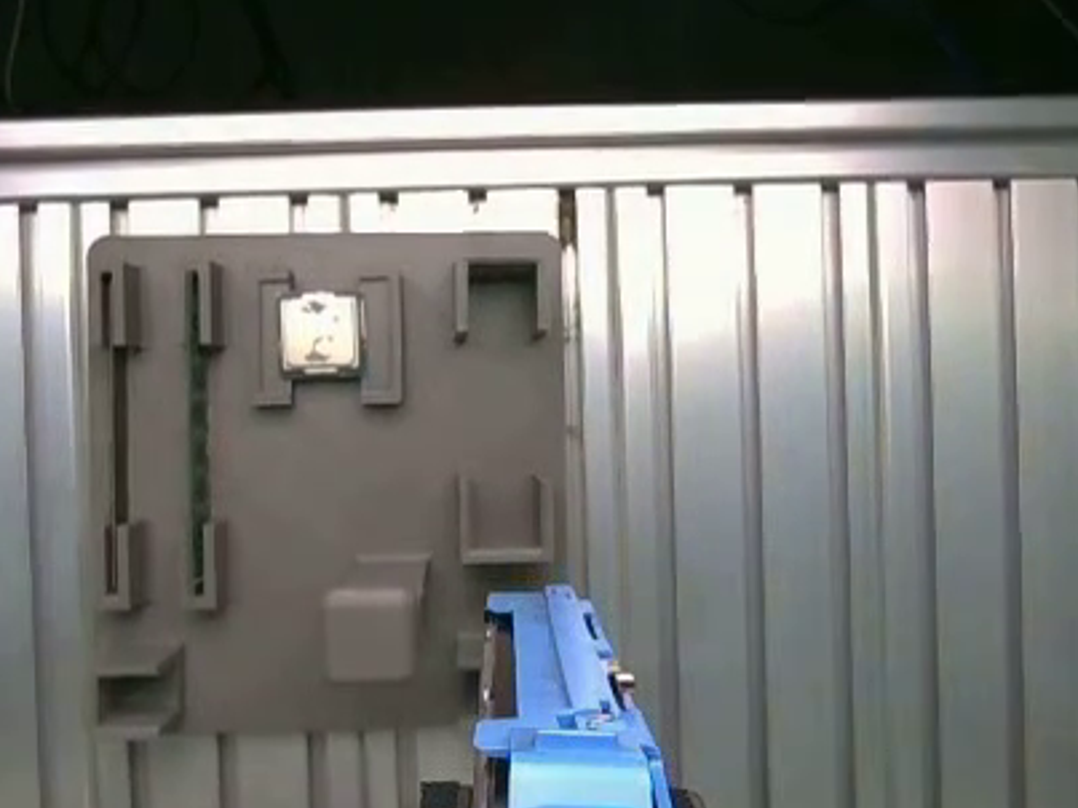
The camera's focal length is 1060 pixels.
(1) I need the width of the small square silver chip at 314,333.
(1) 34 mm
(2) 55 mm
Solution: 1
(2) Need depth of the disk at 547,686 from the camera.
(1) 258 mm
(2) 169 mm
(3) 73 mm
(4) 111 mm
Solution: 2
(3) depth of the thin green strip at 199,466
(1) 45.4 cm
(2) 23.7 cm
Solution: 1
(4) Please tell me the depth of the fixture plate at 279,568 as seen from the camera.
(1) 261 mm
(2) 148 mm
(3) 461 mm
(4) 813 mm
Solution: 3
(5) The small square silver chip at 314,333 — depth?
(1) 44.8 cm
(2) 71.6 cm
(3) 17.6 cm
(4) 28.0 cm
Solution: 1
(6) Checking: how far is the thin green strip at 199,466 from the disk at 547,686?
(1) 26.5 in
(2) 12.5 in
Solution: 2
